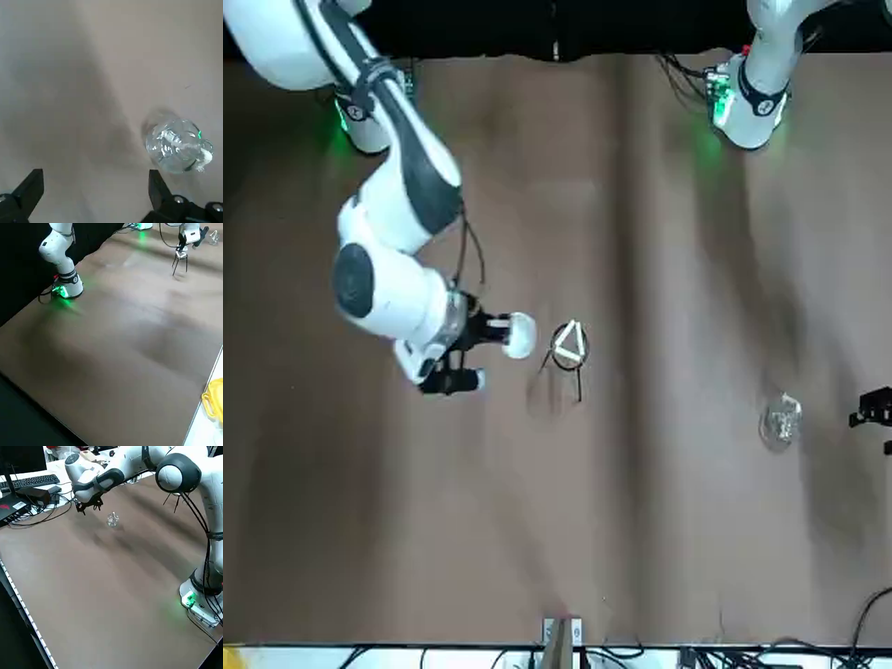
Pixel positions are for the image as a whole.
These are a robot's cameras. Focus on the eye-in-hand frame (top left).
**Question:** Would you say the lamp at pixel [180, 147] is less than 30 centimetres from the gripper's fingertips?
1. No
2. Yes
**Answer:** 2

